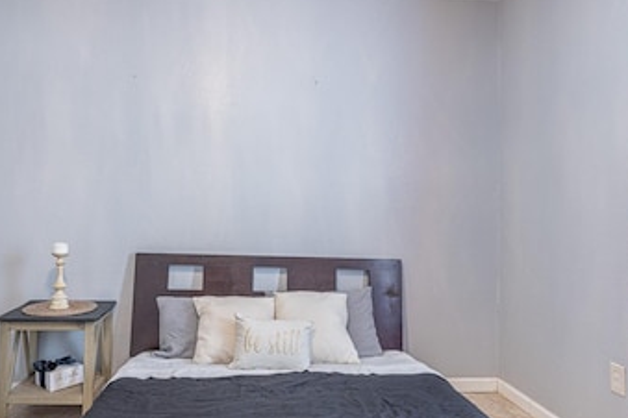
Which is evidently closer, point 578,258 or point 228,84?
point 578,258

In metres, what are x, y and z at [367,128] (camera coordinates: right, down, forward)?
(0.32, -0.50, 3.50)

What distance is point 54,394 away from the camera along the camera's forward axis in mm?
2866

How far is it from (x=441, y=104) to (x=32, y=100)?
99.1 inches

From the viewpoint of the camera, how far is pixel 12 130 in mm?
3214

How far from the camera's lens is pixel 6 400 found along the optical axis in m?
2.78

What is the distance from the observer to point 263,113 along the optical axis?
3408mm

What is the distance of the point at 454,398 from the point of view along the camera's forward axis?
7.83 feet

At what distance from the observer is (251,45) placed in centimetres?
339

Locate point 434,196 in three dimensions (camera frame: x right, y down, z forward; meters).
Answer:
(0.74, -0.08, 3.56)

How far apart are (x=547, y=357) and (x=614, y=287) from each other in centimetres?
68

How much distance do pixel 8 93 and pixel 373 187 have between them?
90.4 inches

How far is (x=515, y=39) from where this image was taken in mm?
3416

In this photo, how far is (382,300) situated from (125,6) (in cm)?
237

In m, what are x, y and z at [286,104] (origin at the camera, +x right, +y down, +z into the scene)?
(-0.18, -0.65, 3.43)

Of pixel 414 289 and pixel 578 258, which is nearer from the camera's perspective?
pixel 578 258

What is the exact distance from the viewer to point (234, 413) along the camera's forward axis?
84.4 inches

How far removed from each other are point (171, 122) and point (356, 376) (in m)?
1.83

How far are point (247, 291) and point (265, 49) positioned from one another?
1.49m

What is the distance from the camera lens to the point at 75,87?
3.27 m

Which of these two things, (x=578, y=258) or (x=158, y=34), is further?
(x=158, y=34)
